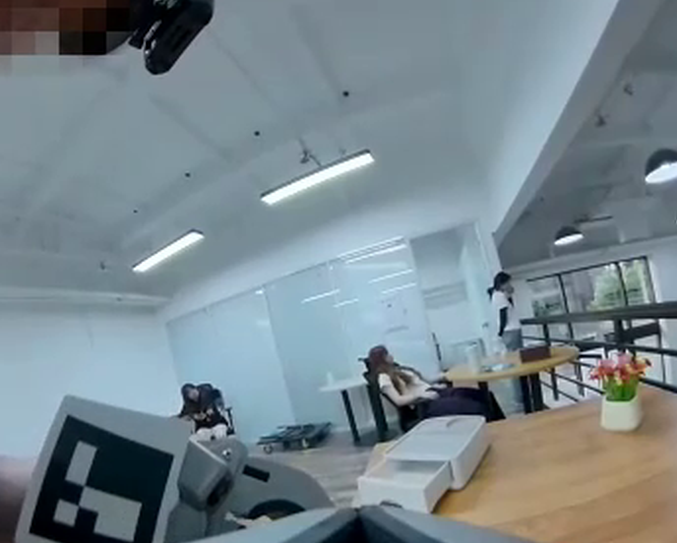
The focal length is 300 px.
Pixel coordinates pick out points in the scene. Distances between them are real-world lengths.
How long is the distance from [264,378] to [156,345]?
219.9 cm

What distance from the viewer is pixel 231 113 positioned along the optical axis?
3080 millimetres

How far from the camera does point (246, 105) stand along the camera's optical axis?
3.04 m

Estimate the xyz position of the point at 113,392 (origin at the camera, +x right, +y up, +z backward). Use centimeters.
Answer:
(-342.1, -157.4, -360.4)

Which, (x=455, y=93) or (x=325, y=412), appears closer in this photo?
(x=455, y=93)

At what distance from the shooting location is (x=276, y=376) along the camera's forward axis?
161.33 inches

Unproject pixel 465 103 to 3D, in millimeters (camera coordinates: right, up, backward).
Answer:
(1391, 2004, -3240)

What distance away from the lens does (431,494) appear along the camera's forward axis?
432mm

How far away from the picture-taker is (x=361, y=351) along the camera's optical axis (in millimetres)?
3797

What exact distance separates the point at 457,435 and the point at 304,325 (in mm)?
3604

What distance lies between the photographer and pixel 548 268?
5.33 meters

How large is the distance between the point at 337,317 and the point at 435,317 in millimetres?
1319

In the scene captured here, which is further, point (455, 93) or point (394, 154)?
point (394, 154)

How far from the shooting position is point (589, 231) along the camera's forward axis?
4507mm

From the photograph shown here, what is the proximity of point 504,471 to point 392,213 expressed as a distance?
3.69 meters

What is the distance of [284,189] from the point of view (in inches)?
124.62

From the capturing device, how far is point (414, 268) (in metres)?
3.83

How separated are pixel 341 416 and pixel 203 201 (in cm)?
364.1

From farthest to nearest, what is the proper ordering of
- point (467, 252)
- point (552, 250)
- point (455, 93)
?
point (552, 250)
point (467, 252)
point (455, 93)

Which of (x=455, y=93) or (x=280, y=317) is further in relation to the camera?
(x=280, y=317)

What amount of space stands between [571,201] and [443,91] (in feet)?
10.96

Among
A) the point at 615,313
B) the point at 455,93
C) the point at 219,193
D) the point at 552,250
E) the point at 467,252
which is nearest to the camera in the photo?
the point at 615,313

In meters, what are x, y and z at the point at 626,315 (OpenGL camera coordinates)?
(1.602, -0.131, -1.247)
